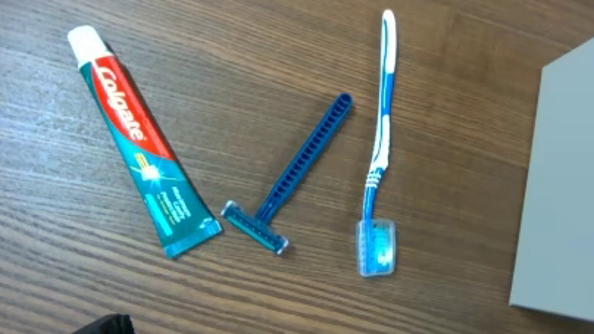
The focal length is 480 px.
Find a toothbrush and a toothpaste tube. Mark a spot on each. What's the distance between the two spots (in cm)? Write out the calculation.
Toothbrush: pixel (374, 228), depth ≈ 31.4 cm
Toothpaste tube: pixel (184, 221), depth ≈ 28.5 cm
Offset in the image plane ≈ 11.4 cm
Depth offset = 31.4 − 28.5 = 2.9 cm
Straight-line distance = √(offset in the image plane² + depth offset²) = √(11.4² + 2.9²) = 11.8 cm
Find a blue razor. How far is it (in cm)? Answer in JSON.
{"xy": [253, 225], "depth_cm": 29.3}
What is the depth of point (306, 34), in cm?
33.2
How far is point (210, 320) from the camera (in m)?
0.287
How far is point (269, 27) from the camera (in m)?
0.326
